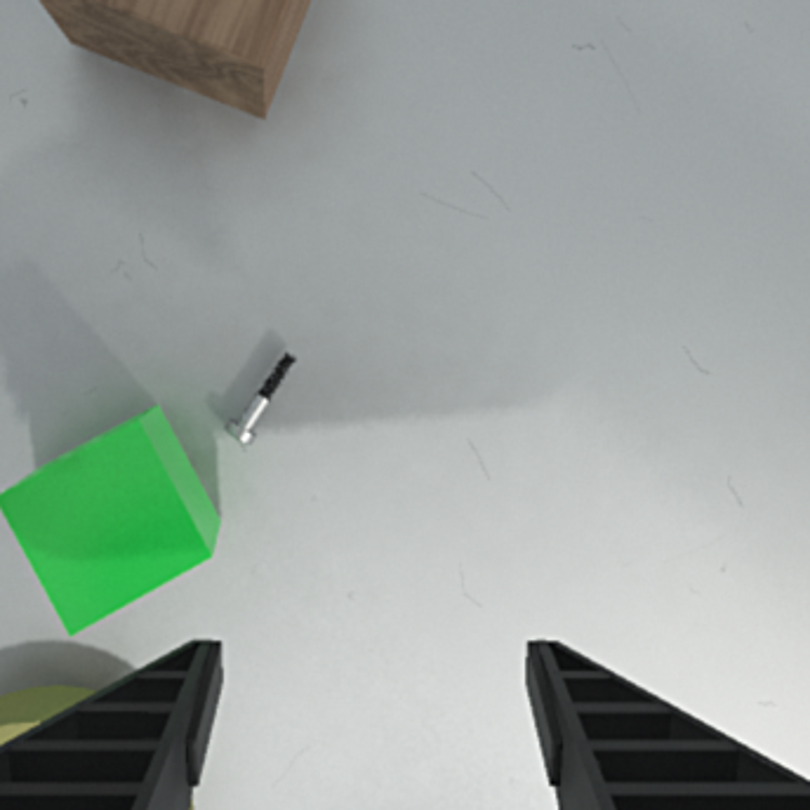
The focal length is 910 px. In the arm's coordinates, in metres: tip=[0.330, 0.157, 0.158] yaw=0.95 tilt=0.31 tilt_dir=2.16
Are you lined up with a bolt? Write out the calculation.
Bolt: pixel (260, 403)
Spot straight below the gripper: (343, 556)
Gap right in the picture ≈ -0.020 m
Gap up in the picture ≈ 0.038 m
Picture right, in the arm's axes = (cos(yaw), sin(yaw)) = (cos(0.95), sin(0.95)) = (0.582, 0.813)
Picture up, in the arm's axes = (-sin(yaw), cos(yaw)) = (-0.813, 0.582)
Move = gap right · picture right + gap up · picture up = -0.020 · (0.582, 0.813) + 0.038 · (-0.813, 0.582) = (-0.043, 0.006) m
New position = tip + move = (0.330, 0.157) + (-0.043, 0.006) = (0.287, 0.163) m
Distance to move = √((-0.043)² + 0.006²) = 0.043 m
Lined up (within 0.02 m)? 0.043 ≥ 0.02, so no
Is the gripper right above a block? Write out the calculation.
Block: pixel (111, 519)
Spot straight below the gripper: (343, 556)
Gap right in the picture ≈ -0.048 m
Gap up in the picture ≈ 0.017 m
Picture right, in the arm's axes = (cos(yaw), sin(yaw)) = (cos(0.95), sin(0.95)) = (0.582, 0.813)
Picture up, in the arm's axes = (-sin(yaw), cos(yaw)) = (-0.813, 0.582)
Move = gap right · picture right + gap up · picture up = -0.048 · (0.582, 0.813) + 0.017 · (-0.813, 0.582) = (-0.042, -0.029) m
New position = tip + move = (0.330, 0.157) + (-0.042, -0.029) = (0.288, 0.128) m
Distance to move = √((-0.042)² + (-0.029)²) = 0.051 m
Lined up (within 0.02 m)? 0.051 ≥ 0.02, so no
